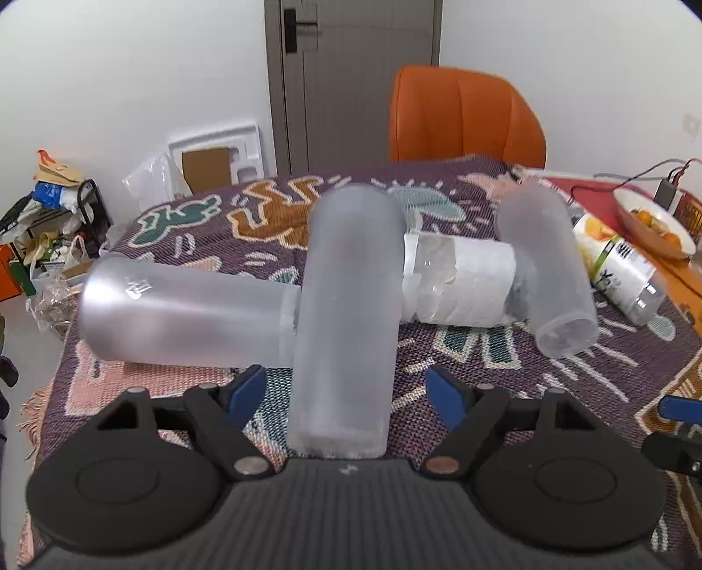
**Question:** If you stretched a string from the orange chair @ [464, 114] straight to pixel [314, 396], how long would it be in cm? Return JSON.
**Answer:** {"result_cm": 78.2}

**Question:** Estimate the camera's range to pixel [354, 372]. Answer in cm. Return JSON.
**Answer:** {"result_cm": 15.9}

**Question:** What's the depth to pixel [93, 339] in cm? Return JSON.
**Answer:** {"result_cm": 17.0}

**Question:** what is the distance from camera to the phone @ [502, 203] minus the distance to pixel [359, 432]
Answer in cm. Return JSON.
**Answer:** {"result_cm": null}

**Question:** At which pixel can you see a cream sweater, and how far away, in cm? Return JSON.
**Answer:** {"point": null, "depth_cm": null}

